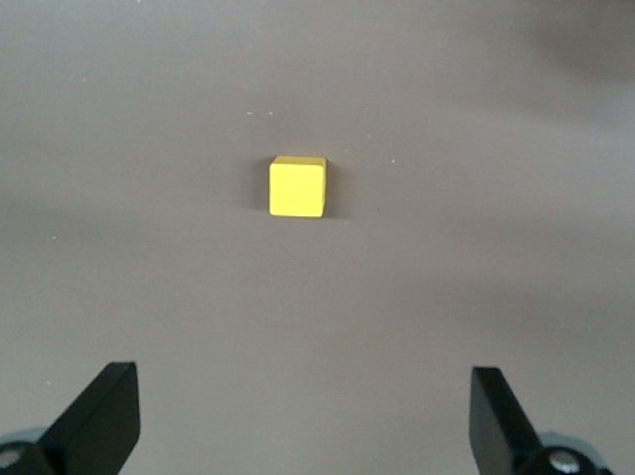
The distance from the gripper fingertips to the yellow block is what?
36.5 centimeters.

